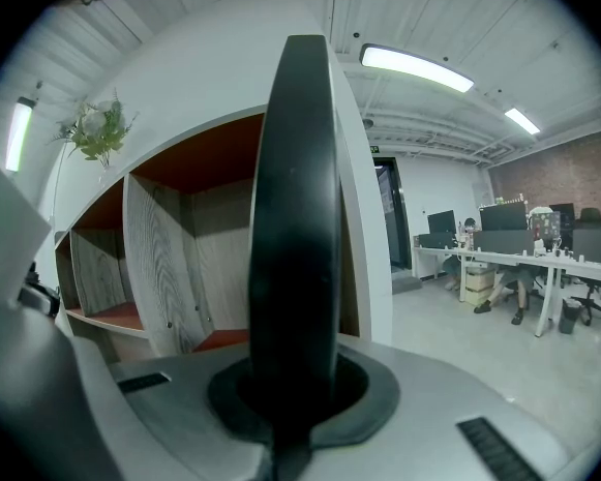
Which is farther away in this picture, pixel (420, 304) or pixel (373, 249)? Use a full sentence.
Checking pixel (420, 304) against pixel (373, 249), the farther from the camera turns out to be pixel (420, 304).
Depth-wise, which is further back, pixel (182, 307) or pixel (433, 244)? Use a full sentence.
Between pixel (433, 244) and pixel (182, 307), the one that lies farther from the camera is pixel (433, 244).
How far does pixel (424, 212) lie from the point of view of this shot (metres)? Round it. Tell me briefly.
The picture puts pixel (424, 212) at a depth of 2.6 m.
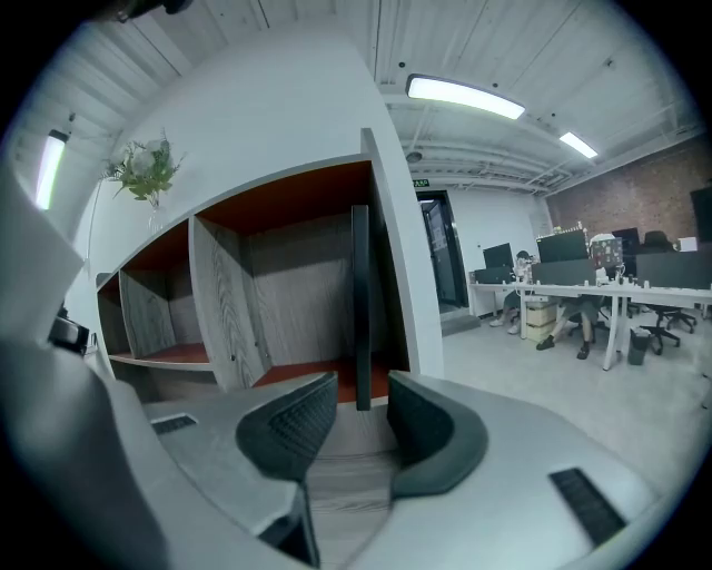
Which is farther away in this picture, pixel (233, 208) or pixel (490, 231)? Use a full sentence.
Checking pixel (233, 208) against pixel (490, 231), the farther from the camera turns out to be pixel (490, 231).
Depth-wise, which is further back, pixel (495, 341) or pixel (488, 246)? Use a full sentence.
Between pixel (488, 246) and pixel (495, 341), the one that lies farther from the camera is pixel (488, 246).
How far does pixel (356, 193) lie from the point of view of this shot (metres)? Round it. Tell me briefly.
The picture puts pixel (356, 193) at a depth of 0.2 m.
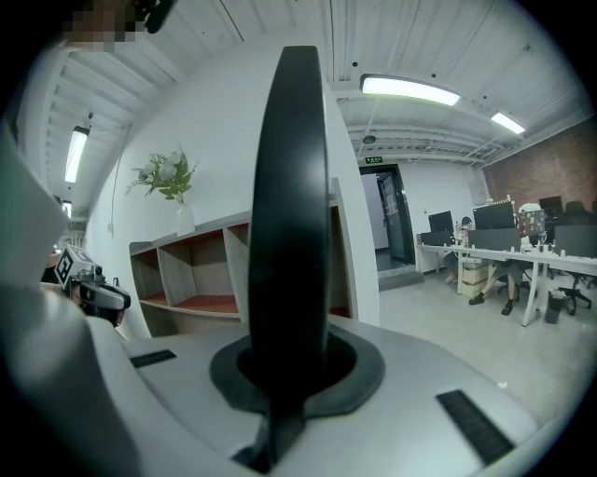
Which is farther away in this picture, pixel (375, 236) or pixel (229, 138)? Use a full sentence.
Checking pixel (375, 236) against pixel (229, 138), the farther from the camera turns out to be pixel (375, 236).
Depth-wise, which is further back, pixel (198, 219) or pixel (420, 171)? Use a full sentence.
Between pixel (420, 171) and pixel (198, 219), the one that lies farther from the camera is pixel (420, 171).
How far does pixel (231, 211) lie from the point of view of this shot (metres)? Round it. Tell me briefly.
The picture puts pixel (231, 211) at a depth of 0.4 m.
